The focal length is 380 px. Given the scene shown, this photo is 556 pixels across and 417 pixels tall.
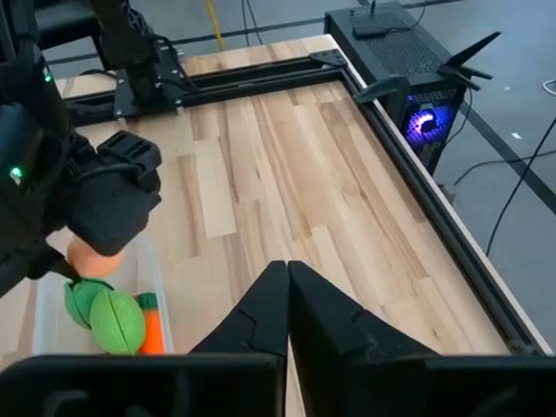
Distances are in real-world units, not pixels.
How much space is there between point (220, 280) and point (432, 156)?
1025 mm

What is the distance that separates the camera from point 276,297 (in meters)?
0.08

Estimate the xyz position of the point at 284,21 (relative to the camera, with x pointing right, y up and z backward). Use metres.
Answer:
(0.043, 1.392, -2.815)

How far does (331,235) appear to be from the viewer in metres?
0.50

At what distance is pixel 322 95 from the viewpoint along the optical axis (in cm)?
70.9

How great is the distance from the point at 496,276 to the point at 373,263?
5.39 inches

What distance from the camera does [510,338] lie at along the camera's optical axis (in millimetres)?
406

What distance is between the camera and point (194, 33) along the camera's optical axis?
2.72 meters

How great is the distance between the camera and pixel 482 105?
6.814 ft

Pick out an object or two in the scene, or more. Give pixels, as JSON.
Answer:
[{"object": "ball", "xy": [95, 261]}]

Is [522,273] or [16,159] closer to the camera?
[16,159]

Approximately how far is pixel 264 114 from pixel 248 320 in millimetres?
636

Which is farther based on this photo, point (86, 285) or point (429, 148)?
point (429, 148)

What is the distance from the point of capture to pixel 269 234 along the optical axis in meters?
0.51

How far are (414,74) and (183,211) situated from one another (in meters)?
0.83

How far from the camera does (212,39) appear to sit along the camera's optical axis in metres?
2.63

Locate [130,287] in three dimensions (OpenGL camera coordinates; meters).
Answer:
(-0.183, -0.098, -0.454)

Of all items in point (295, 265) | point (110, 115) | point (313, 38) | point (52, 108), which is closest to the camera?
point (295, 265)
